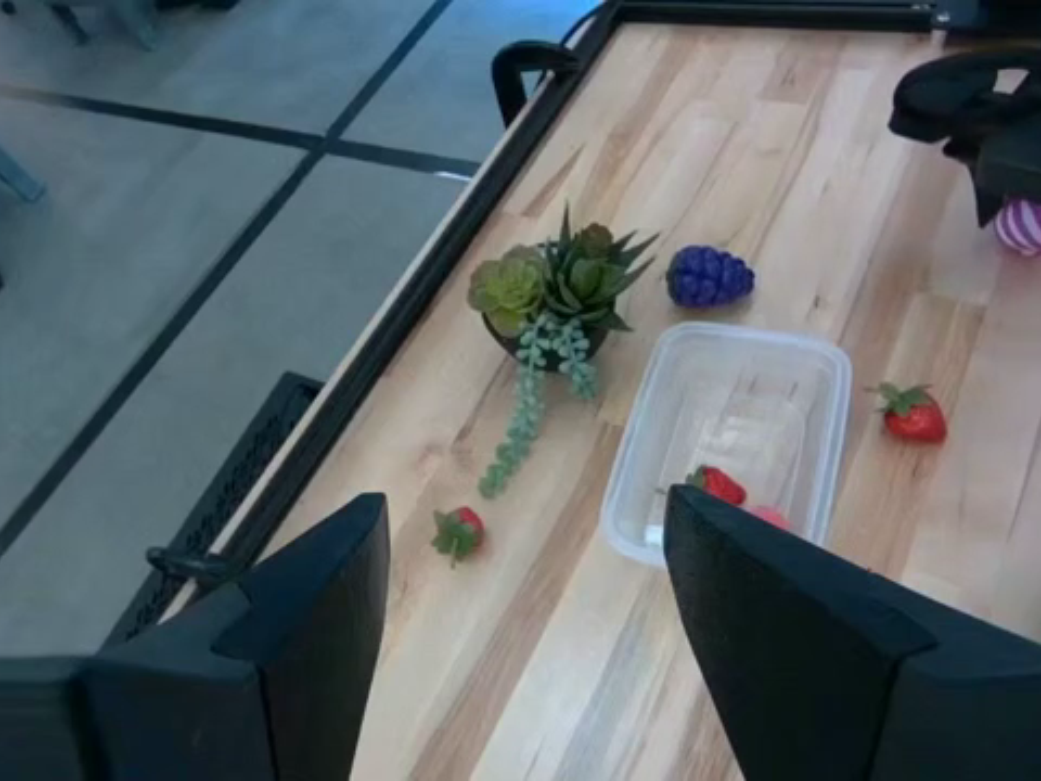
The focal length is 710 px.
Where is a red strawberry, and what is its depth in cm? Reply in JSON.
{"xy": [916, 421], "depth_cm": 43.1}
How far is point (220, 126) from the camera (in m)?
2.526
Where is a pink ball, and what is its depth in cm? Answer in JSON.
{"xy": [1037, 226], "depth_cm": 45.4}
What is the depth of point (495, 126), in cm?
208.7
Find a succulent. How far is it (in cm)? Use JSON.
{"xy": [510, 278], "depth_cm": 51.3}
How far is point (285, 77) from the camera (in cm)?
258.3
